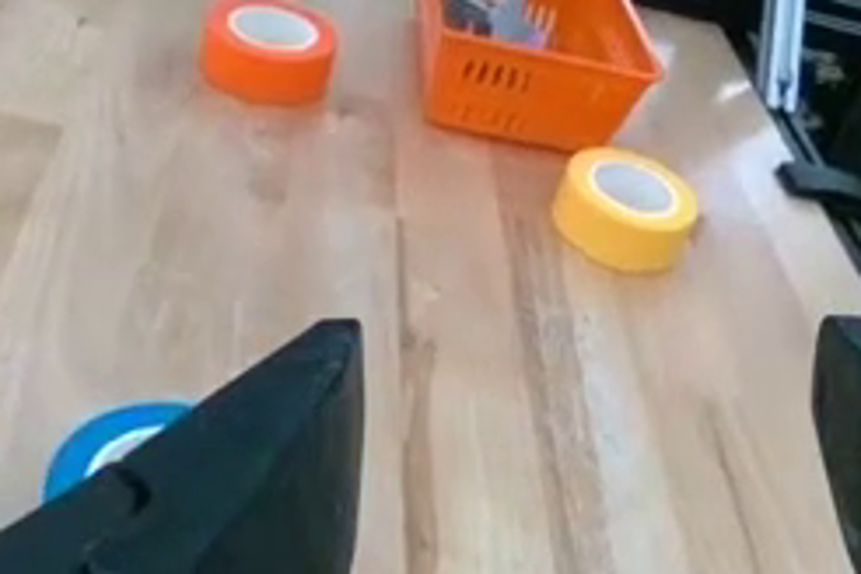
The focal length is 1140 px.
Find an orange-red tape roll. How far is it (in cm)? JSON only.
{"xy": [267, 43], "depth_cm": 51.3}
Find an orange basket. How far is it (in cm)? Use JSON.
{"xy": [554, 96], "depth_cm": 53.3}
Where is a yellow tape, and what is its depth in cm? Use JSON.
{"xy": [624, 211], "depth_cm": 48.2}
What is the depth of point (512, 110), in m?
0.538
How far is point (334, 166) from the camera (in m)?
0.489
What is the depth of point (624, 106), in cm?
53.7
